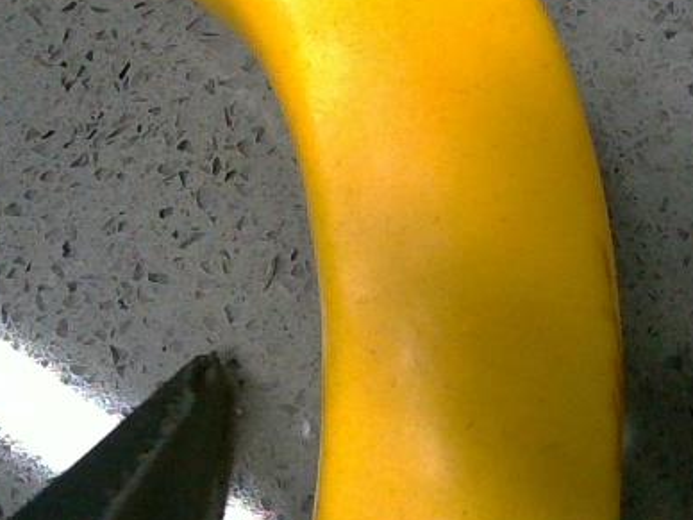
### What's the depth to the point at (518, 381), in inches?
3.0 in

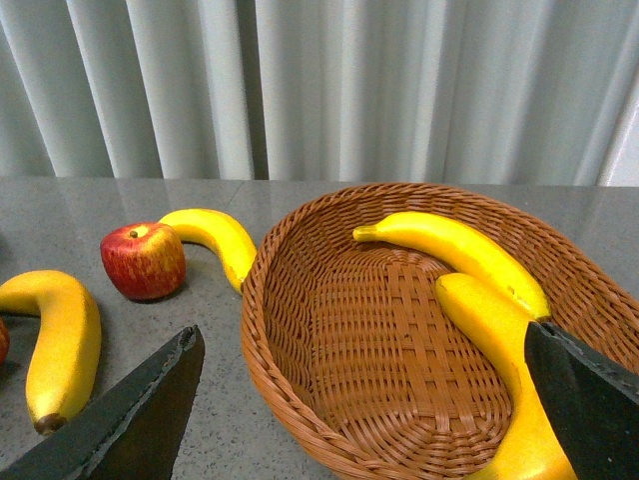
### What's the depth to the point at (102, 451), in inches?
2.4 in

